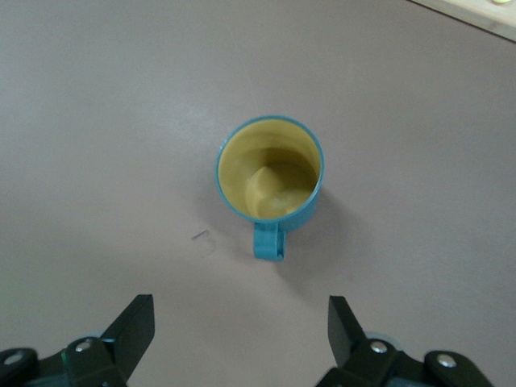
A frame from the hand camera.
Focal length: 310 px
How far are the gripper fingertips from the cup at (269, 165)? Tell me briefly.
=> 19.0 centimeters from the fingertips.
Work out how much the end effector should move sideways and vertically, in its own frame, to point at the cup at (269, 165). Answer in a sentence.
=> You'd move 2.0 centimeters to the right and 8.0 centimeters up.
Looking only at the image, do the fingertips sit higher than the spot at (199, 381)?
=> Yes.
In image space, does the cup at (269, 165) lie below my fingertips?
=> No.
